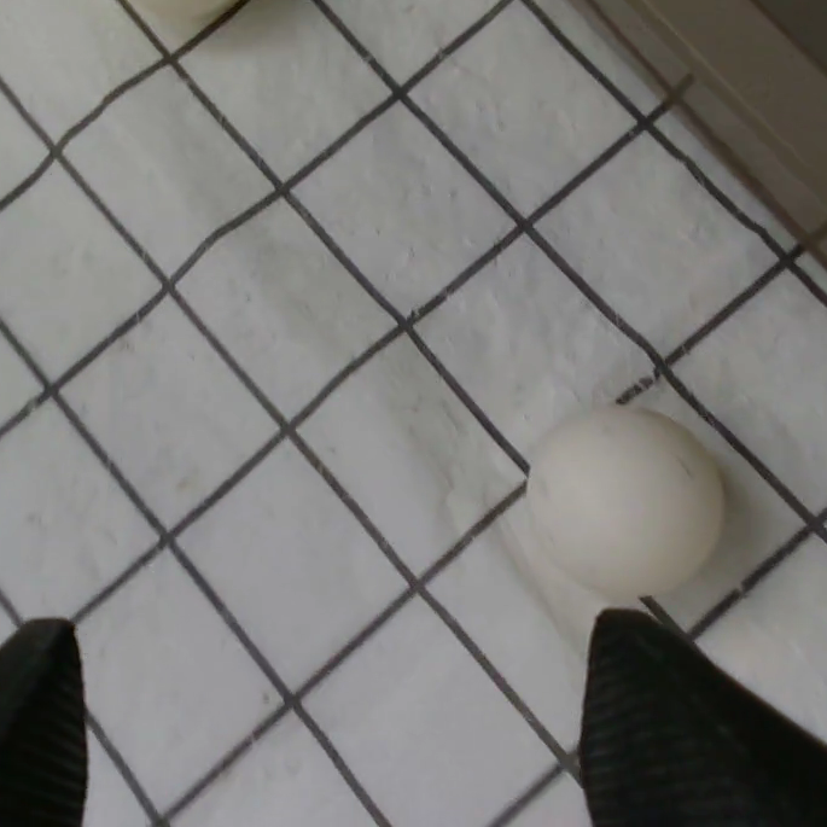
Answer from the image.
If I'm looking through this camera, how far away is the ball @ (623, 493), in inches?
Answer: Looks like 8.9 in.
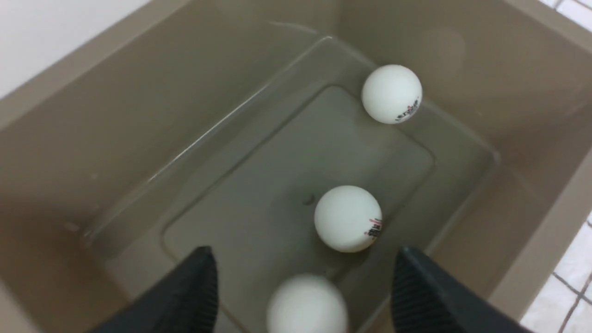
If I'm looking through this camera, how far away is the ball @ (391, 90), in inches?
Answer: Looks like 11.3 in.
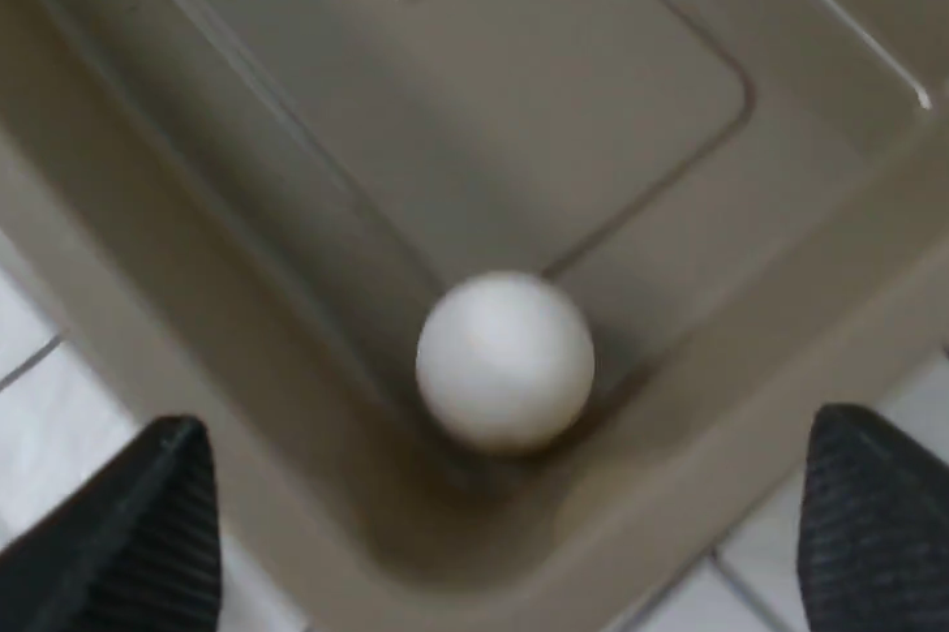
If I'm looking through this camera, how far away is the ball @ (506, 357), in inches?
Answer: Looks like 9.7 in.
